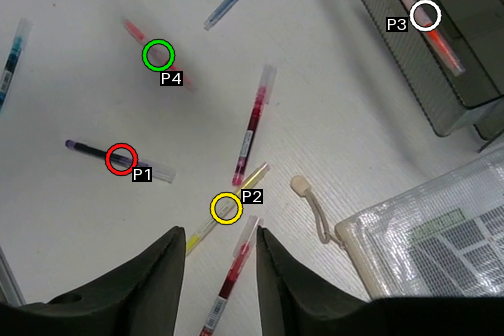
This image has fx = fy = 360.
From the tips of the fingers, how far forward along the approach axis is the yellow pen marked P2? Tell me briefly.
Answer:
13.3 centimetres more.
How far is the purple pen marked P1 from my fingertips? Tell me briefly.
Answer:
I'd put it at 27.7 centimetres.
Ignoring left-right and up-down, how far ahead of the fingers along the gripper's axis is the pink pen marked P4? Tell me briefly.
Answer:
32.2 centimetres from the fingertips.
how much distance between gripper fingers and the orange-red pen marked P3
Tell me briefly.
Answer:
29.2 centimetres away.
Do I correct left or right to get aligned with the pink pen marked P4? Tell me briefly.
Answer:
Going by the photo, left.
